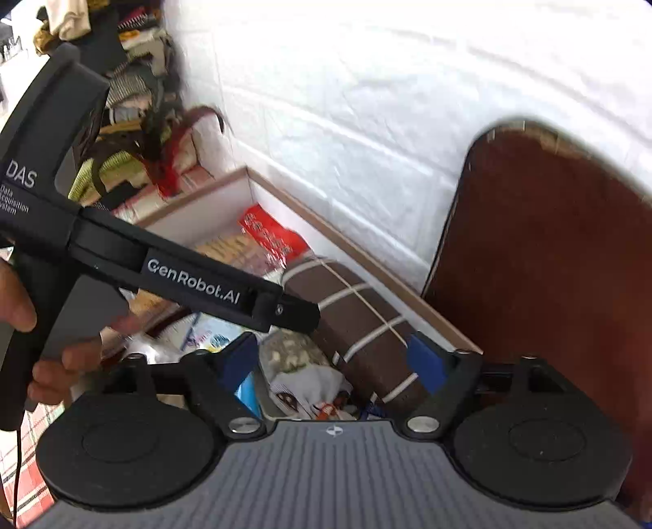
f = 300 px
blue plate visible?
No.

Which one is deeper in the image, the spot at x=470, y=52 or the brown case seen at x=359, y=322? Answer "unknown" if you can't see it.
The brown case seen at x=359, y=322 lies farther out.

If you measured straight from the spot at x=200, y=69 to the spot at x=551, y=420 with a ruler, what would you get (metres)?
My estimate is 0.476 m.

depth from camera for the spot at x=491, y=188
I need it in metres.
0.135 m or so.

